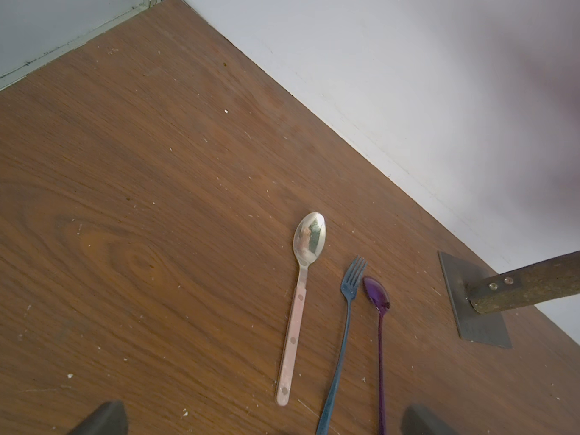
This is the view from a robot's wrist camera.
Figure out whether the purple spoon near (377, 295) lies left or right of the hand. right
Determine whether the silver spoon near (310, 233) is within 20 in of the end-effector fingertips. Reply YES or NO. YES
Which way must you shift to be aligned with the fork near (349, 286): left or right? right
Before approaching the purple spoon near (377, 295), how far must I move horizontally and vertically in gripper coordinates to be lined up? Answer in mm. right 161 mm, down 144 mm
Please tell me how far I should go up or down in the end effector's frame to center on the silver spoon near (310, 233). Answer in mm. down 63 mm
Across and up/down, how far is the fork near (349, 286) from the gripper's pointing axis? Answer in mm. right 121 mm, down 132 mm
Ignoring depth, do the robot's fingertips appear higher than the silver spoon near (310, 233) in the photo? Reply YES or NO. NO
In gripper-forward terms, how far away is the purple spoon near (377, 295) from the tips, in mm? 260 mm
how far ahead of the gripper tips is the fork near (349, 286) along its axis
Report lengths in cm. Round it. 26 cm
